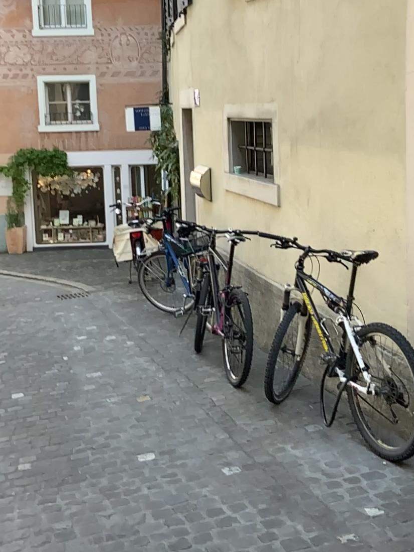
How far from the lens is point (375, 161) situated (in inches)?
170

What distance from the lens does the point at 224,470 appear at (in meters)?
4.05

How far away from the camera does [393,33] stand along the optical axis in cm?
398

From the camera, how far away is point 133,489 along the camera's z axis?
392cm

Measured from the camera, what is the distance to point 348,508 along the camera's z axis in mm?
3532

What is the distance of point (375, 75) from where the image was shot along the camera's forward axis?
421 cm

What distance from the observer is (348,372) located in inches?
171

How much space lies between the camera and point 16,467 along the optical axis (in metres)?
4.31

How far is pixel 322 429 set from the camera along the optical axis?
14.9 ft
